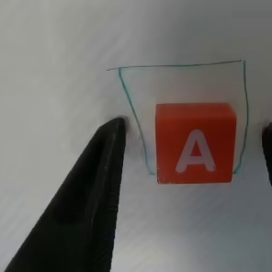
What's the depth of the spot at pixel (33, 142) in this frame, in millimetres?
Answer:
130 millimetres.
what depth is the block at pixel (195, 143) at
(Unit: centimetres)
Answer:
10.8 centimetres.
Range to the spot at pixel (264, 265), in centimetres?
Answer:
14.9 centimetres.
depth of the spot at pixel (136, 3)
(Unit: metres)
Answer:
0.105 metres.
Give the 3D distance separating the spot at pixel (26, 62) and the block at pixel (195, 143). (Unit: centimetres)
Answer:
7.0 centimetres.
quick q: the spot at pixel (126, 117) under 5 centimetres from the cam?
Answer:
No.
